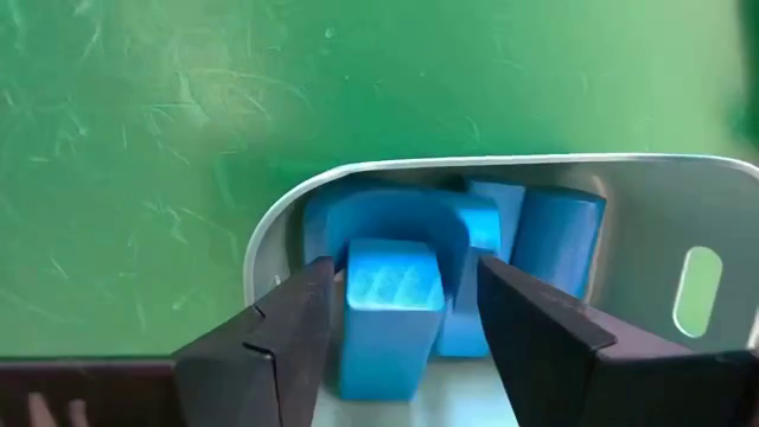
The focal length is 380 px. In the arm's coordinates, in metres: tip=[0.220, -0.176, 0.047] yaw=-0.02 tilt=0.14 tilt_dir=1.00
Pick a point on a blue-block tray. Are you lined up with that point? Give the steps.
Blue-block tray: at (664, 191)
Going straight down, the gripper lands at: (404, 259)
Offset right in the picture: about 0.098 m
Offset up in the picture: about 0.017 m
Picture right, in the arm's axes = (cos(yaw), sin(yaw)) = (cos(-0.02), sin(-0.02)) = (1.000, -0.020)
Picture up, in the arm's axes = (-sin(yaw), cos(yaw)) = (0.020, 1.000)
Move = offset right * picture right + offset up * picture up = 0.098 * (1.000, -0.020) + 0.017 * (0.020, 1.000) = (0.098, 0.015) m
Goal = tip + move = (0.220, -0.176) + (0.098, 0.015) = (0.318, -0.161) m
Length of the move = sqrt(0.098^2 + 0.015^2) = 0.099 m
Lined up (within 0.02 m)? 0.099 >= 0.02, so no
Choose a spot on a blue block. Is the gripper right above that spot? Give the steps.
Blue block: at (386, 313)
Going straight down, the gripper lands at: (404, 259)
Offset right in the picture: about -0.007 m
Offset up in the picture: about -0.013 m
Picture right, in the arm's axes = (cos(yaw), sin(yaw)) = (cos(-0.02), sin(-0.02)) = (1.000, -0.020)
Picture up, in the arm's axes = (-sin(yaw), cos(yaw)) = (0.020, 1.000)
Move = offset right * picture right + offset up * picture up = -0.007 * (1.000, -0.020) + (-0.013) * (0.020, 1.000) = (-0.007, -0.013) m
Goal = tip + move = (0.220, -0.176) + (-0.007, -0.013) = (0.213, -0.189) m
Length of the move = sqrt((-0.007)^2 + (-0.013)^2) = 0.015 m
Lined up (within 0.02 m)? 0.015 < 0.02, so yes
